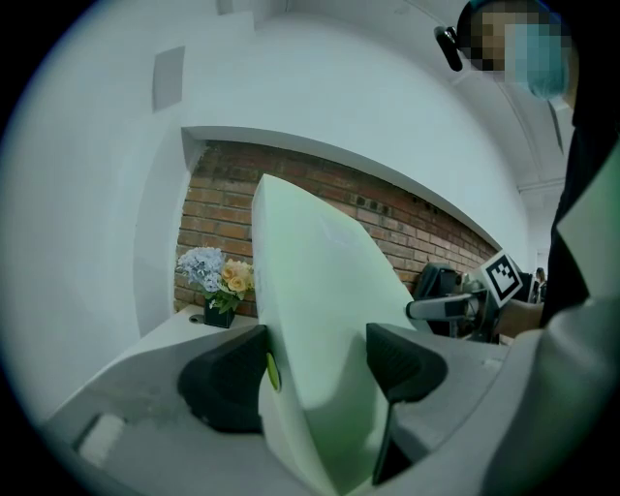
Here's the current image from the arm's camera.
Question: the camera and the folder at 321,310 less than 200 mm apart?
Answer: Yep

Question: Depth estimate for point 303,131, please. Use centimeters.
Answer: About 39.2 cm

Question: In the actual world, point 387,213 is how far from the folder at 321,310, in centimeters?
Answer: About 66.9 cm

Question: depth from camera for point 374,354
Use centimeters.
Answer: About 7.2 cm

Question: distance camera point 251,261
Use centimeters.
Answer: About 52.0 cm

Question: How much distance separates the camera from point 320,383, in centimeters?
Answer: About 5.8 cm

